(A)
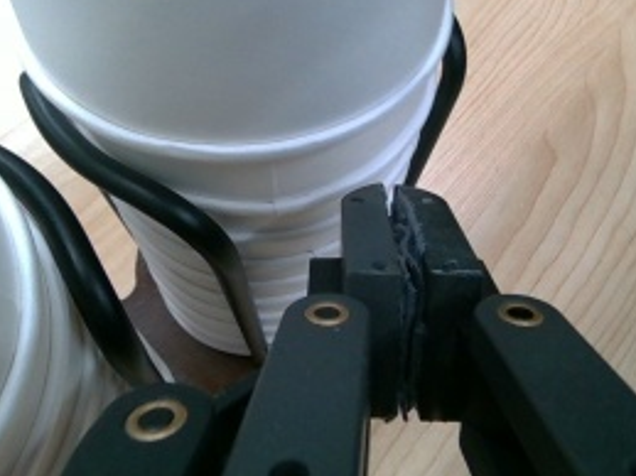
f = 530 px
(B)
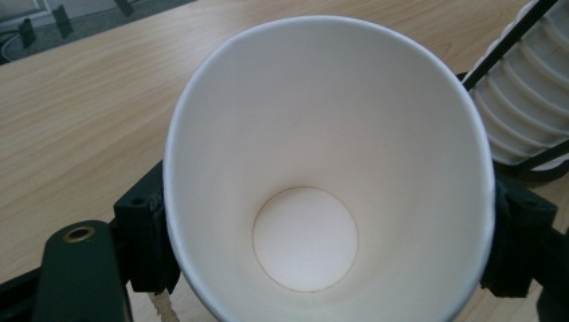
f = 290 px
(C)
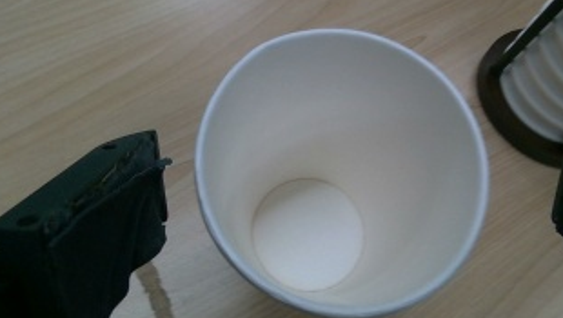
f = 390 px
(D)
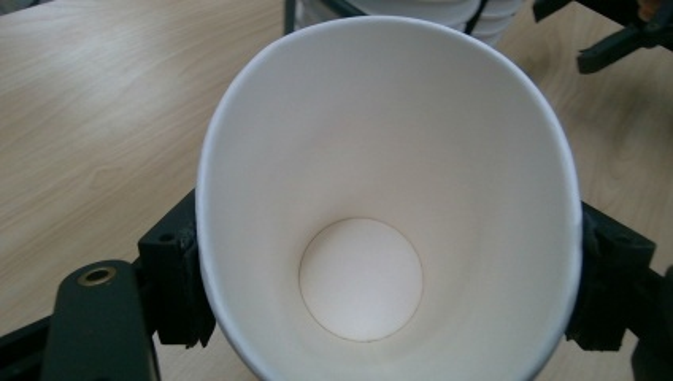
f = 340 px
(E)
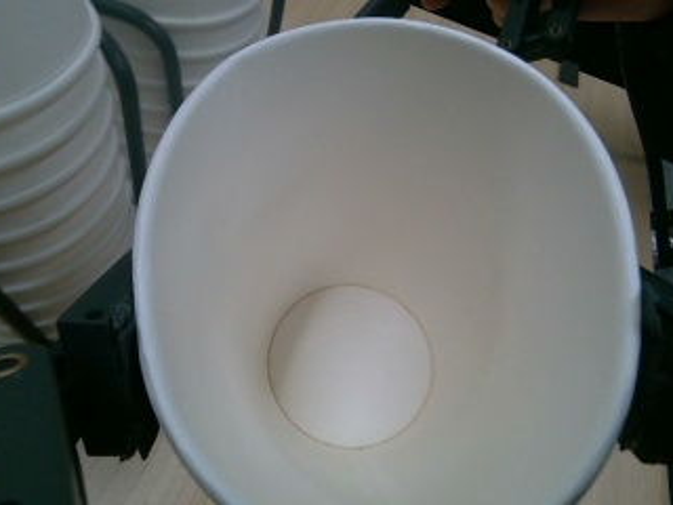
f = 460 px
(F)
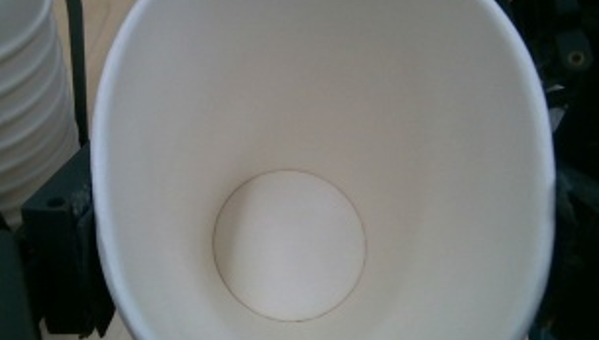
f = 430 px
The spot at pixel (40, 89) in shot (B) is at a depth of 228 millimeters.
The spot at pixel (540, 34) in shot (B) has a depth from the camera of 152 millimeters.
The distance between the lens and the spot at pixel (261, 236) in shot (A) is 118 millimeters.
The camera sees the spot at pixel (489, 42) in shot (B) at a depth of 296 millimeters.
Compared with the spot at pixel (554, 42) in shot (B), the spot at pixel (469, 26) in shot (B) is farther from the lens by 162 millimeters.
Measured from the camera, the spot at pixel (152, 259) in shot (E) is 67 millimeters away.
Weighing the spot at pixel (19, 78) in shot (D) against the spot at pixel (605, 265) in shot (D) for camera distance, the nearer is the spot at pixel (605, 265) in shot (D).
